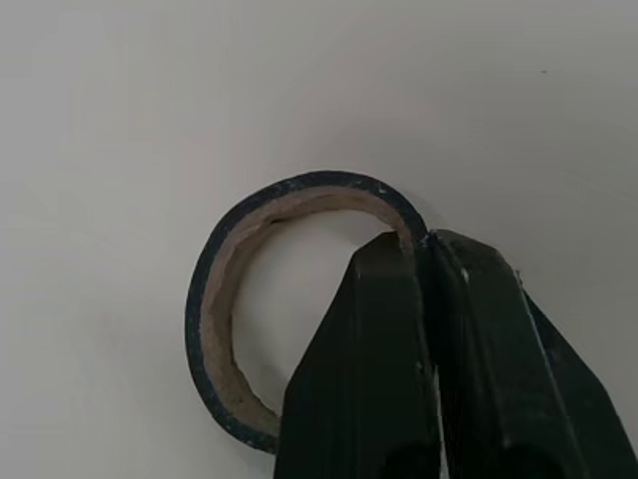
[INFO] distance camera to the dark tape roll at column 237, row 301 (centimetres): 10.6
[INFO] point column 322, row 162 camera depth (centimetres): 11.0
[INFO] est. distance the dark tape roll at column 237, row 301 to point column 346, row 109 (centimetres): 3.9
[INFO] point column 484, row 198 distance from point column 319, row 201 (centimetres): 2.8
